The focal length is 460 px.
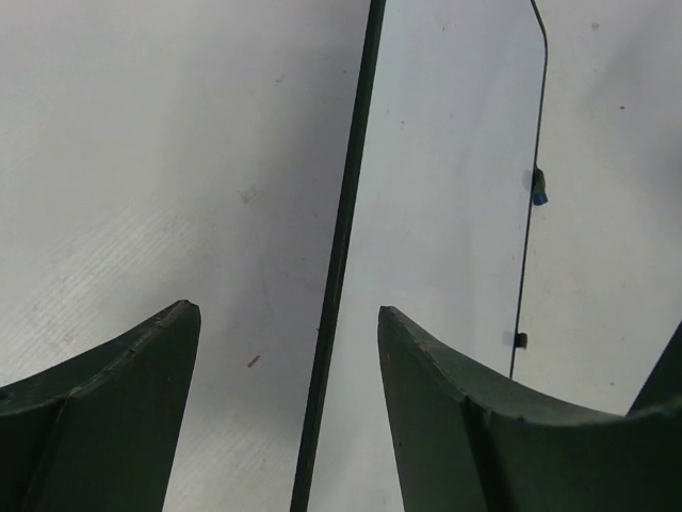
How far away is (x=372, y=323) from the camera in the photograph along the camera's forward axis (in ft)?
0.681

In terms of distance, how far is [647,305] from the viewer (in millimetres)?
542

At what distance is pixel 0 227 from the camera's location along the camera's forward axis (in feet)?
0.951

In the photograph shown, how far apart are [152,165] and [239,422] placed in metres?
0.206

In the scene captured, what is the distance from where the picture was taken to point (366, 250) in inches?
7.99

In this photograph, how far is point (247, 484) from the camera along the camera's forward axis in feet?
1.133

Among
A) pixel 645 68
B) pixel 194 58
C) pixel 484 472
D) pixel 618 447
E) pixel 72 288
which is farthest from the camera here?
pixel 645 68

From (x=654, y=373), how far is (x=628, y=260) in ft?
0.424

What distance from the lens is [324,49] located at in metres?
0.401

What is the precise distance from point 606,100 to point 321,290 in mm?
405

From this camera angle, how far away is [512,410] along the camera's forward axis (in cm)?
7.2

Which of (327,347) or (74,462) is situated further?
(327,347)

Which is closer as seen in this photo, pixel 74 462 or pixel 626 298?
pixel 74 462

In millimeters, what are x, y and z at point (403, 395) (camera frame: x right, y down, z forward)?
(15, 33, 111)

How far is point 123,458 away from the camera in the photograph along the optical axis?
0.086 m

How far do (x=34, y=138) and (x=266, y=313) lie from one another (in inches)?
8.23

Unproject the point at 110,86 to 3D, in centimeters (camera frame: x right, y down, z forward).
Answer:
(-17.0, -12.5, 32.6)

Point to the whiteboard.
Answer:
(439, 160)
